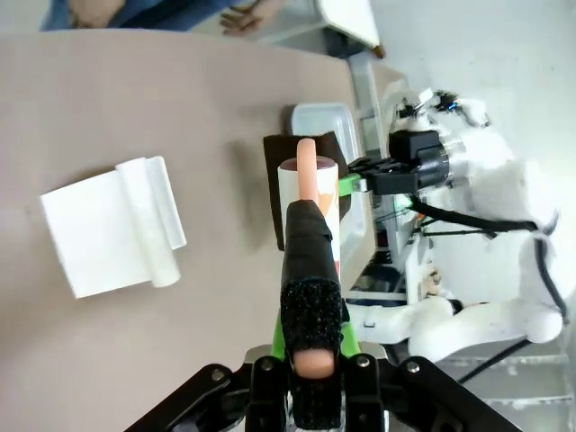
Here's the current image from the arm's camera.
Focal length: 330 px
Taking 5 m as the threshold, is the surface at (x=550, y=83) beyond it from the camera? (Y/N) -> N
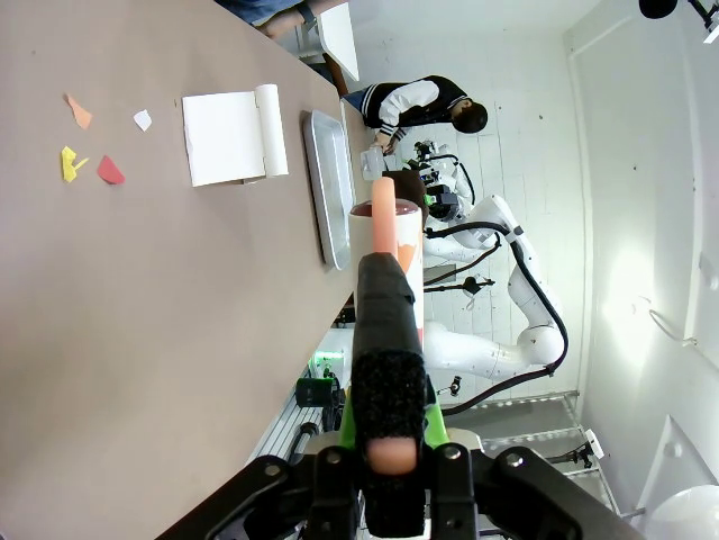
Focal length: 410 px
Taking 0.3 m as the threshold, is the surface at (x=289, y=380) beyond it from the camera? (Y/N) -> Y
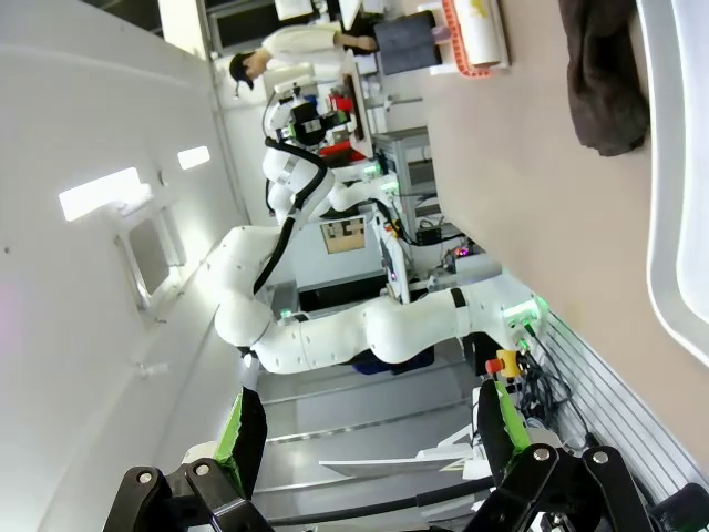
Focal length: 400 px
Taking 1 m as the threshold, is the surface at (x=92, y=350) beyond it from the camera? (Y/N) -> Y
